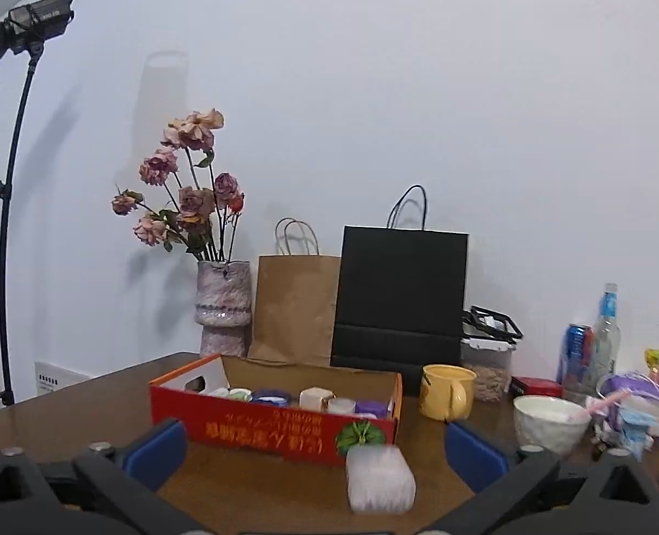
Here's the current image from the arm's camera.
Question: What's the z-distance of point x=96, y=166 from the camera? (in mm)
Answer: 1151 millimetres

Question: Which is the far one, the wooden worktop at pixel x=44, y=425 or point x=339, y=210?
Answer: Point x=339, y=210

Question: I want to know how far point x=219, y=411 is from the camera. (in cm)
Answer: 46.7 centimetres

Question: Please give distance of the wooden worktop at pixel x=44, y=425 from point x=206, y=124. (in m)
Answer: 0.575 metres

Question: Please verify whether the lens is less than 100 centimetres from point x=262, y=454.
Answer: Yes

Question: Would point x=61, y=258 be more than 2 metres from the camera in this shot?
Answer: No

